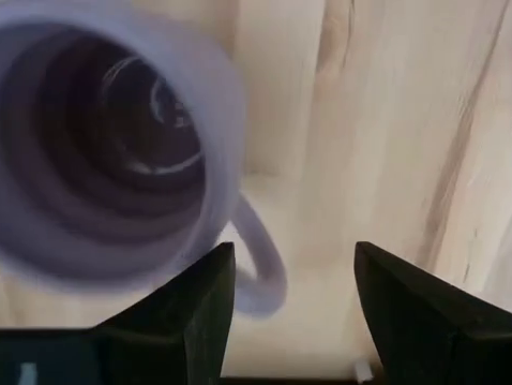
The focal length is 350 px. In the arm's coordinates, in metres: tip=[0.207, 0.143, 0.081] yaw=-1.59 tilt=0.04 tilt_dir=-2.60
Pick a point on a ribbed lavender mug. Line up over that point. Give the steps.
Ribbed lavender mug: at (87, 100)
Going straight down, the gripper lands at: (281, 158)
Gap right in the picture ≈ -0.095 m
Gap up in the picture ≈ 0.037 m
Picture right, in the arm's axes = (cos(yaw), sin(yaw)) = (cos(-1.59), sin(-1.59)) = (-0.019, -1.000)
Picture up, in the arm's axes = (-sin(yaw), cos(yaw)) = (1.000, -0.019)
Move = gap right × picture right + gap up × picture up = -0.095 × (-0.019, -1.000) + 0.037 × (1.000, -0.019) = (0.039, 0.094) m
New position = tip + move = (0.207, 0.143) + (0.039, 0.094) = (0.246, 0.237) m
Distance to move = √(0.039² + 0.094²) = 0.102 m
Already lined up (within 0.02 m)? 0.102 ≥ 0.02, so no
